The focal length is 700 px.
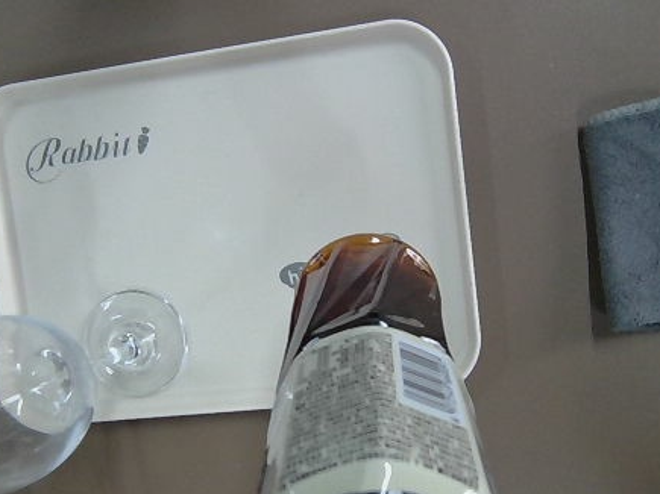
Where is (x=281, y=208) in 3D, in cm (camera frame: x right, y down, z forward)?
(-3.0, -2.4, 43.6)

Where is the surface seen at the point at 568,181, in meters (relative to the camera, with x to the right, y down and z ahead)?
(0.138, -0.038, 0.411)

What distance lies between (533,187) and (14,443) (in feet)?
0.996

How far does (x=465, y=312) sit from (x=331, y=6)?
7.89 inches

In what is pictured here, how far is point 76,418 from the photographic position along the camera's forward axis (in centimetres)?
31.2

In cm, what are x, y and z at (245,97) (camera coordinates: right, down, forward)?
(-5.2, -9.2, 43.5)

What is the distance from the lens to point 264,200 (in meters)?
0.437

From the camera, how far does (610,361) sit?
413 mm

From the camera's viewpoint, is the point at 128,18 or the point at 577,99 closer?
the point at 577,99

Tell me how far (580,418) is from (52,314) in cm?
34.1

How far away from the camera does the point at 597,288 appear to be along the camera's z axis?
41.2 cm

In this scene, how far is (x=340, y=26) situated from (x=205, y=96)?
9.3 centimetres

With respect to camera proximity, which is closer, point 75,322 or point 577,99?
point 577,99

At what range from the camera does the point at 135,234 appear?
0.450 m

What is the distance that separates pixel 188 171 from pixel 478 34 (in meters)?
0.193

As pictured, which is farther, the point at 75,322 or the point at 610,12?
the point at 75,322

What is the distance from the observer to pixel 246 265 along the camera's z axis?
44.1 cm

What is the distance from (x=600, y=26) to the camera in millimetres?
405

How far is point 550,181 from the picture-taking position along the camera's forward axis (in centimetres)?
41.3

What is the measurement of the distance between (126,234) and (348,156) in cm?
15.1

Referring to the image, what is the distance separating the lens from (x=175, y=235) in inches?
17.58
